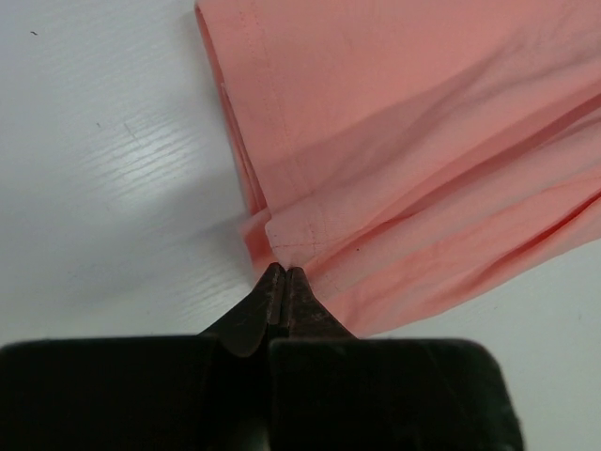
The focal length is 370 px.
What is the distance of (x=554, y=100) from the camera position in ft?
0.68

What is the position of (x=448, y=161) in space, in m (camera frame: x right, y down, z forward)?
(0.080, -0.038, 0.201)

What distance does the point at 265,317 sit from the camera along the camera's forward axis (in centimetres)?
9.1

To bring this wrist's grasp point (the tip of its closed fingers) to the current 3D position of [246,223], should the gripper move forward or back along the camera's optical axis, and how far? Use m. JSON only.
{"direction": "forward", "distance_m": 0.054}

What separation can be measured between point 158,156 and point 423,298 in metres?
0.18

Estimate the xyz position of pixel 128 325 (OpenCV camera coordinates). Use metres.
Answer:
(-0.099, 0.053, 0.205)

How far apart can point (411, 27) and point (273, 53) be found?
2.92 inches

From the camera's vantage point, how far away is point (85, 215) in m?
0.19

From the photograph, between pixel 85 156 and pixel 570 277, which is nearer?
pixel 85 156

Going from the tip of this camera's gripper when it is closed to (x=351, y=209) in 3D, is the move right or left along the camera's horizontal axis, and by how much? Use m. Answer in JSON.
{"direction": "right", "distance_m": 0.030}

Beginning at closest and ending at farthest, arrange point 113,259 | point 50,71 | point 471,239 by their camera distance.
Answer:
point 50,71, point 113,259, point 471,239

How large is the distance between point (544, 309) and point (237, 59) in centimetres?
27.3

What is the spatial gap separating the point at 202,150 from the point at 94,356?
17.0 centimetres

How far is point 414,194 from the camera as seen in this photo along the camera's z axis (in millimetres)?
200

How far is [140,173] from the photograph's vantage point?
187mm

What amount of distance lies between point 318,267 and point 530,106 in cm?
15.0

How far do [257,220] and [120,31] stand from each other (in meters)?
0.11

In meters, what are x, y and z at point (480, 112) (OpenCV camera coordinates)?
(0.098, -0.065, 0.201)

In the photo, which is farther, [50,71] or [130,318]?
[130,318]

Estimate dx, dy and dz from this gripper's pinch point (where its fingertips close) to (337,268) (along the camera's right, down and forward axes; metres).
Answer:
(0.024, 0.004, 0.050)

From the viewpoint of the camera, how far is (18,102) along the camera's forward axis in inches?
6.61

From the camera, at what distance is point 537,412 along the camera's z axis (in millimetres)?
300

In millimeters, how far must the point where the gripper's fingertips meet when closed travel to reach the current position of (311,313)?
57

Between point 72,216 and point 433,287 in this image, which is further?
point 433,287

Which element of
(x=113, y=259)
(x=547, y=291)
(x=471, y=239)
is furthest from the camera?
(x=547, y=291)

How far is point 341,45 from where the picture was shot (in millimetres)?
187

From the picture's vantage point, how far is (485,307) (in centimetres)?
25.9
